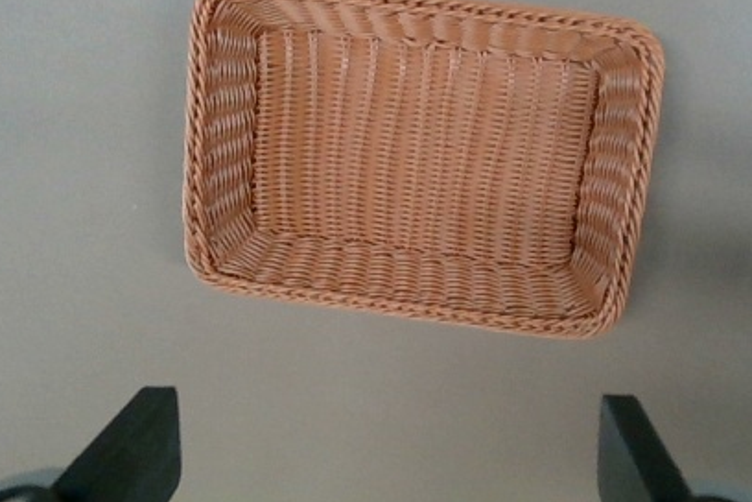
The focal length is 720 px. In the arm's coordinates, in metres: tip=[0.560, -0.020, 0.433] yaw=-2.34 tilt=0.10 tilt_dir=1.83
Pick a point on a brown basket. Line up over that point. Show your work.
Brown basket: pixel (406, 154)
Spot straight below the gripper: (449, 148)
Error right in the image: about -0.035 m
Error up in the image: about -0.005 m
Image right, in the arm's axes = (cos(yaw), sin(yaw)) = (cos(-2.34), sin(-2.34)) = (-0.696, -0.718)
Image up, in the arm's axes = (-sin(yaw), cos(yaw)) = (0.718, -0.696)
Move = error right * image right + error up * image up = -0.035 * (-0.696, -0.718) + (-0.005) * (0.718, -0.696) = (0.021, 0.029) m
Target = tip + move = (0.560, -0.020) + (0.021, 0.029) = (0.581, 0.009) m
Distance to move = sqrt(0.021^2 + 0.029^2) = 0.036 m
Already lined up (within 0.02 m)? 0.036 >= 0.02, so no
